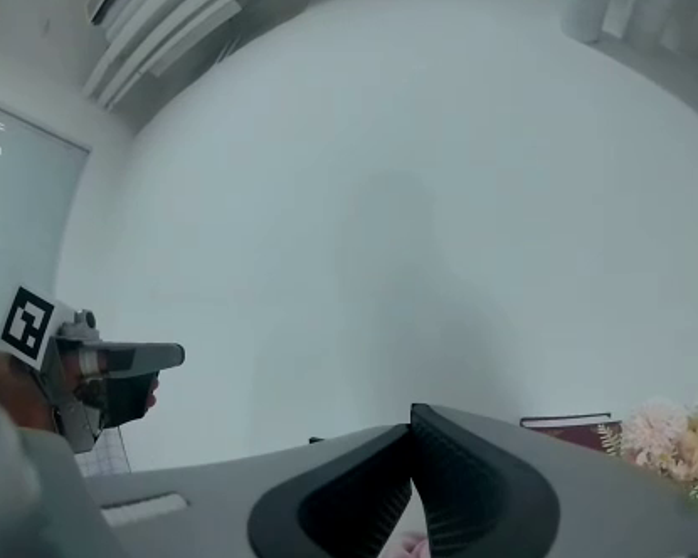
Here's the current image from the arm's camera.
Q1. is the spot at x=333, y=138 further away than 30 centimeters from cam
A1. Yes

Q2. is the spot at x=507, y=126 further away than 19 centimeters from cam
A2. Yes

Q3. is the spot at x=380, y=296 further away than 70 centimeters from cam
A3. No

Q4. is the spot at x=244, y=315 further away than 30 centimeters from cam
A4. Yes

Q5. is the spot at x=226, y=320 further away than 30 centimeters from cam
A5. Yes

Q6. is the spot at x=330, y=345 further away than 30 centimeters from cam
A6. Yes

